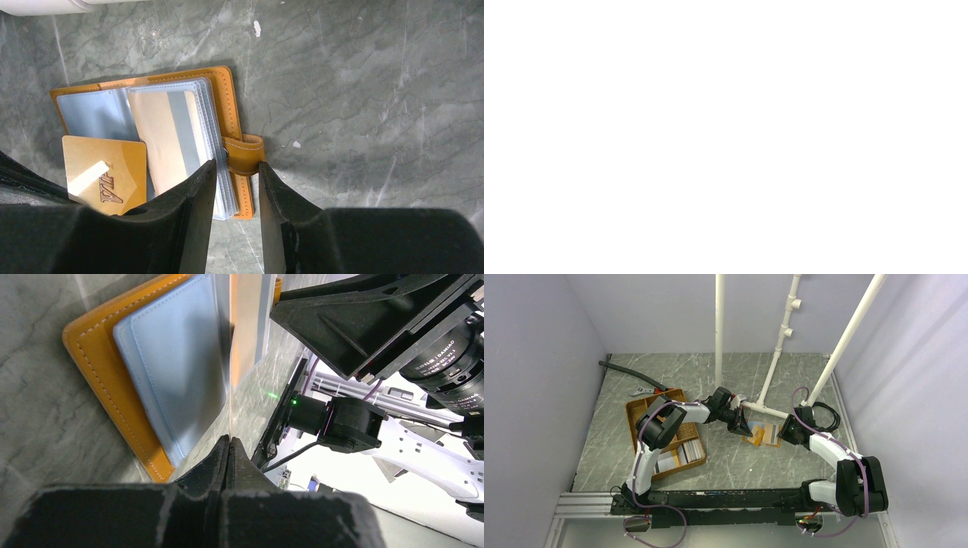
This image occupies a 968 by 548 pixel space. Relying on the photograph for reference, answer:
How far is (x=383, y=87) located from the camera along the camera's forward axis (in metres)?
0.120

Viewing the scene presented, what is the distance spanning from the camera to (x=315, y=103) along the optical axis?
134 millimetres

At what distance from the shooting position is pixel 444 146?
4.72 inches

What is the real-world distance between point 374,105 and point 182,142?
0.111 meters

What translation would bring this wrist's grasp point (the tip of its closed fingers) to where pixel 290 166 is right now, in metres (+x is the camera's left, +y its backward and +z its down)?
(-0.032, -0.002, 0.000)

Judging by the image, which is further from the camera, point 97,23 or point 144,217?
point 97,23

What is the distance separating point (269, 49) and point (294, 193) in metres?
0.078

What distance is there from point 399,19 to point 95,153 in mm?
193

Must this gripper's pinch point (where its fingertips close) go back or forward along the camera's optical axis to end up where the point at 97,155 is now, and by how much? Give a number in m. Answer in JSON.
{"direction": "forward", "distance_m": 0.021}

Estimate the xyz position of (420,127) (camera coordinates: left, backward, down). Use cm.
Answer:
(-8.6, -12.1, -0.4)

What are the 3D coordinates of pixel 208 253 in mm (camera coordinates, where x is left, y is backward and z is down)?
(31, -202, 97)

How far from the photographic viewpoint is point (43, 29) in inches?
7.23

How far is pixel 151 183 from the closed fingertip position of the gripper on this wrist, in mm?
73

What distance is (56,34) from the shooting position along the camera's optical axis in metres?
0.181

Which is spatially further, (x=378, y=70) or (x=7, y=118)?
(x=7, y=118)

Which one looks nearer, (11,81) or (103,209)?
(103,209)

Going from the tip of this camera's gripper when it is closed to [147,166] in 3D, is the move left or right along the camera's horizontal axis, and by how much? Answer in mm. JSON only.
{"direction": "left", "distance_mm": 65}

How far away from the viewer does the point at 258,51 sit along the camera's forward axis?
13.5cm

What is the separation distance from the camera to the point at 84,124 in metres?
0.198

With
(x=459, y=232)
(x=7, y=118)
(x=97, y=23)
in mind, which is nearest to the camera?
(x=459, y=232)

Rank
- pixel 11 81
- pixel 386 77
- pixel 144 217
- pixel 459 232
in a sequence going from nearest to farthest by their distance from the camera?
pixel 459 232
pixel 144 217
pixel 386 77
pixel 11 81

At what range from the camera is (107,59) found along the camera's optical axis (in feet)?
0.568

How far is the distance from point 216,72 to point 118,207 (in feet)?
0.402

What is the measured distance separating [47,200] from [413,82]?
0.234 meters

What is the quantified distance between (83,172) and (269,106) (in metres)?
0.140

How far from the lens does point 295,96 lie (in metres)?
0.136

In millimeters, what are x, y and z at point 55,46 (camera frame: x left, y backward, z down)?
(145, -186, -67)
